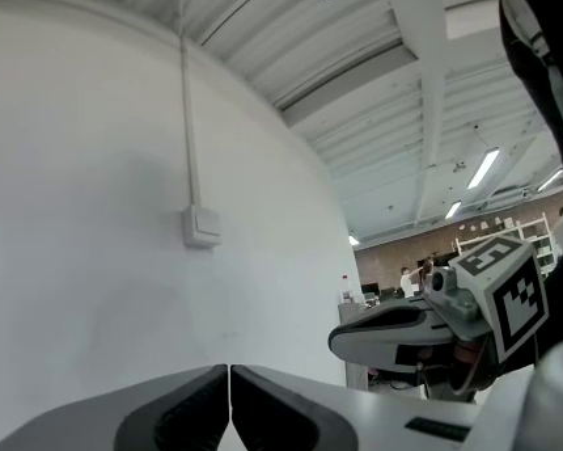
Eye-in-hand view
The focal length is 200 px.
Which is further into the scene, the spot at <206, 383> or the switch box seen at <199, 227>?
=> The switch box seen at <199, 227>
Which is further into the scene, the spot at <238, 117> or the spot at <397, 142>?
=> The spot at <397, 142>
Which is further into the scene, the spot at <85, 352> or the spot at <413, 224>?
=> The spot at <413, 224>
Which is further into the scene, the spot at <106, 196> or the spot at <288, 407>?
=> The spot at <106, 196>
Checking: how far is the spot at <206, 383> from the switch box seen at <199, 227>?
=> Approx. 375 millimetres
